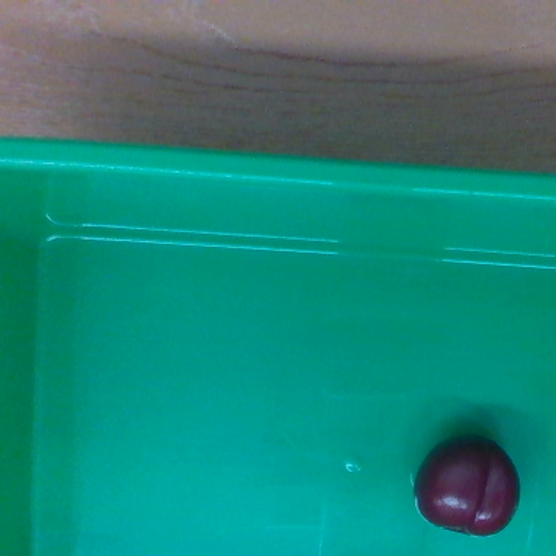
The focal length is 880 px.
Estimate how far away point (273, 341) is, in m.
0.476
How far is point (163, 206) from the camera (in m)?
0.404
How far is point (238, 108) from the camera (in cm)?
46.3
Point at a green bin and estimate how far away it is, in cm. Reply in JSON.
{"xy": [352, 196], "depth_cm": 35.4}
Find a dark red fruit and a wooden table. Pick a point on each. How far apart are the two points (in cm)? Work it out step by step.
Dark red fruit: pixel (468, 487), depth: about 44.7 cm
Wooden table: pixel (352, 73), depth: about 46.2 cm
Gap across the image: about 22.1 cm
Depth gap = 46.2 - 44.7 = 1.5 cm
Total distance = sqrt(gap across the image^2 + depth gap^2) = sqrt(22.1^2 + 1.5^2) = 22.2 cm
